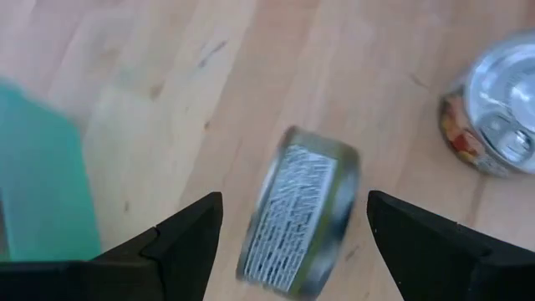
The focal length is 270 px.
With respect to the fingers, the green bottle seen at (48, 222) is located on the left.
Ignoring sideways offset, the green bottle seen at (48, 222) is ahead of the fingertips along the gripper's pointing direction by 4.0 centimeters.
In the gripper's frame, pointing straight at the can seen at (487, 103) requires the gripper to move up.
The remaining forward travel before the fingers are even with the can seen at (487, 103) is 5.7 centimeters.
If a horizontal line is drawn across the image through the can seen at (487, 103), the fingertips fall below it.
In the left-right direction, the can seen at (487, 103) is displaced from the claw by 11.4 centimeters to the right.
